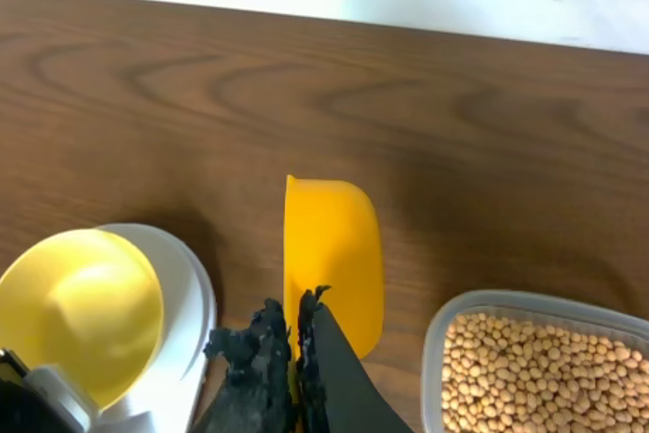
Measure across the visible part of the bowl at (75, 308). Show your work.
Actual size ≈ 11.5 cm
Edges: (2, 277), (159, 344)
Apparent size = √((159 - 2)² + (344 - 277)²) = 171 px
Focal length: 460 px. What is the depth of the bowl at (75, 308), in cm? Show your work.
Depth = focal length × actual size / apparent size = 460 × 11.5 / 171 = 30.9 cm
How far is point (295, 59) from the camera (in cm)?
46.8
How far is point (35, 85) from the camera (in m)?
0.47
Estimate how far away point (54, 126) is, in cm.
44.9
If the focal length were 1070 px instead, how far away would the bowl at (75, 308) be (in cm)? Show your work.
Depth = focal length × actual size / apparent size = 1070 × 11.5 / 171 = 72.0 cm
